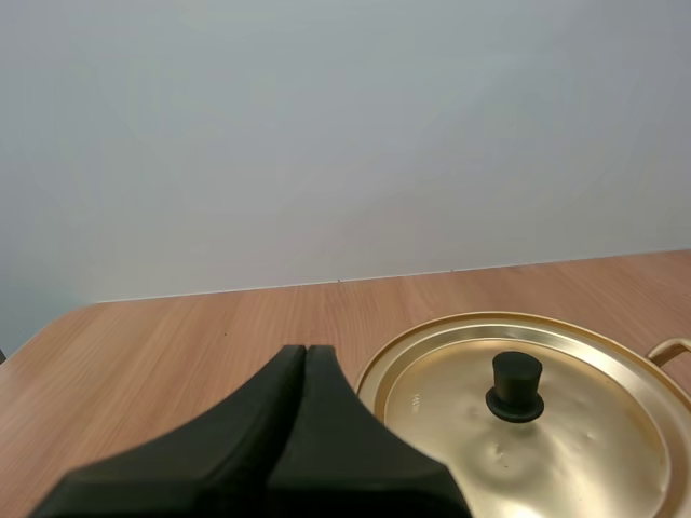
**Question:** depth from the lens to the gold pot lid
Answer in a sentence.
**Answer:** The distance from the camera to the gold pot lid is 7.6 inches.

